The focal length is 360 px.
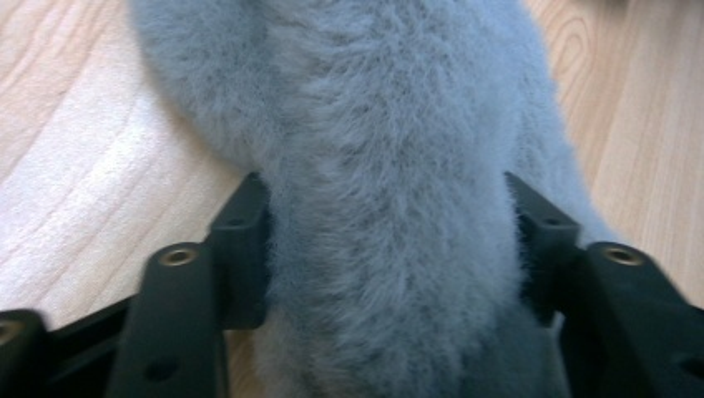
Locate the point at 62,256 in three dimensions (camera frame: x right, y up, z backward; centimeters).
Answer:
(-7.2, -1.4, -8.9)

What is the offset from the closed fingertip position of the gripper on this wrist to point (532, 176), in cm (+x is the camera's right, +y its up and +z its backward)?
(5.0, 0.9, -0.7)

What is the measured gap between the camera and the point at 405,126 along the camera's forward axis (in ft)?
0.280

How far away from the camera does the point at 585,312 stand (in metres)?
0.068

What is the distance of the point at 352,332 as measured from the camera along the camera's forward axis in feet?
0.250

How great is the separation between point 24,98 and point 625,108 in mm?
245

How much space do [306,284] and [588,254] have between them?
0.059 m

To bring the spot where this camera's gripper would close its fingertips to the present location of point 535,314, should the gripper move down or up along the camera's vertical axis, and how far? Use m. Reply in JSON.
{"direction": "down", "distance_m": 0.025}

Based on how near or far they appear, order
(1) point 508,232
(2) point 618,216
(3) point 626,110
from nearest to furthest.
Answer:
(1) point 508,232 < (2) point 618,216 < (3) point 626,110

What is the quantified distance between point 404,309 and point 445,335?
0.035 feet

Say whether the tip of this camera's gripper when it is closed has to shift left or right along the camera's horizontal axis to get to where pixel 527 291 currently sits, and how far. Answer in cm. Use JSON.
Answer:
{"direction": "right", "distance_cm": 3.1}

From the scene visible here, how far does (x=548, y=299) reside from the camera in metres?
0.083

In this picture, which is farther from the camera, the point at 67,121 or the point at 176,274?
the point at 67,121

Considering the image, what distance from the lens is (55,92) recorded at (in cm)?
9.9

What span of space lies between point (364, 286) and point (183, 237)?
5.4cm

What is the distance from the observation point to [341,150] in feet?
0.275

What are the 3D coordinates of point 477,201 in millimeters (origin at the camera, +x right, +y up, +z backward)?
(30, -1, -85)

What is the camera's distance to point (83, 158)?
9.7 centimetres

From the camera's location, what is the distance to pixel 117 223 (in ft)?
0.312

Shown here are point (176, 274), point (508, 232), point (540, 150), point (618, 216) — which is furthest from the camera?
point (618, 216)

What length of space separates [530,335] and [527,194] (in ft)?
0.114

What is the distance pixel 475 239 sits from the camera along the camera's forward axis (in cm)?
8.2

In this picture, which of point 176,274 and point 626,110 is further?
point 626,110

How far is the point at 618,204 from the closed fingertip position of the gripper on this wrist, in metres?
0.121

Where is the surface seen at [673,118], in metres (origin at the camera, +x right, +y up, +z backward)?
(0.176, 0.044, -0.196)

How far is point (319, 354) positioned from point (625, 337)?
0.056m

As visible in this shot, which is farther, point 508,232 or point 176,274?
point 508,232
